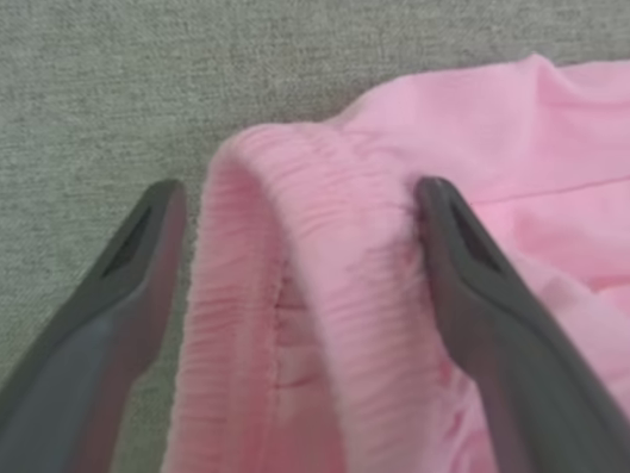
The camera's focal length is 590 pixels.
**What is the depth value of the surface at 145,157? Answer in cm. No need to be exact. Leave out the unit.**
12

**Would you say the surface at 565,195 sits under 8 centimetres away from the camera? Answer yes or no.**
No.

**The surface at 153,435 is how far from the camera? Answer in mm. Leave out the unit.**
132

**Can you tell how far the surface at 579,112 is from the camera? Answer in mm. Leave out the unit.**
127

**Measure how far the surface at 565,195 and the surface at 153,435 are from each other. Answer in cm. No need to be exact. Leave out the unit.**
10

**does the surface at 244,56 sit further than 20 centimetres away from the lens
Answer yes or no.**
No.

